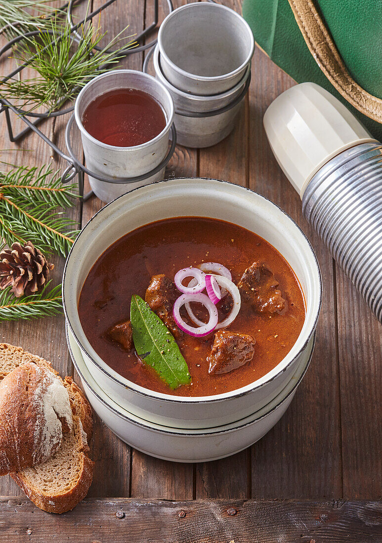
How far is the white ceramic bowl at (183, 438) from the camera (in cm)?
85.2
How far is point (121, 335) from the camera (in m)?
0.848
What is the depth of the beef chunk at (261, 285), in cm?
86.2
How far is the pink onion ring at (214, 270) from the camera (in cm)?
87.8
